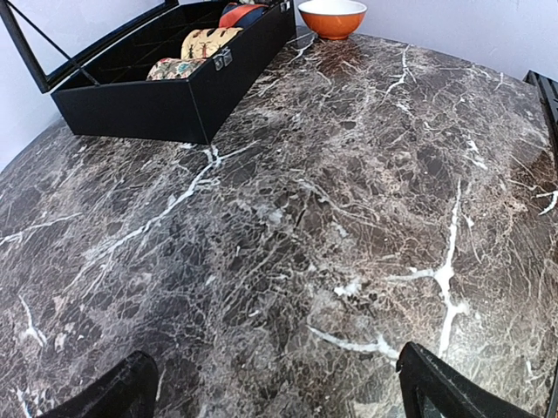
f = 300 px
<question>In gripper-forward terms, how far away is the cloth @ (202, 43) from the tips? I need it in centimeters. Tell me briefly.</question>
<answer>31.2 cm from the fingertips.</answer>
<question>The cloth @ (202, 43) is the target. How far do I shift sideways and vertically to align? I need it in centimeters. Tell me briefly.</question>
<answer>Translate 8.8 cm left and 14.4 cm up.</answer>
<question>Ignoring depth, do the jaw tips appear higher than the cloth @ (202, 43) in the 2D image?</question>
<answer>No.</answer>
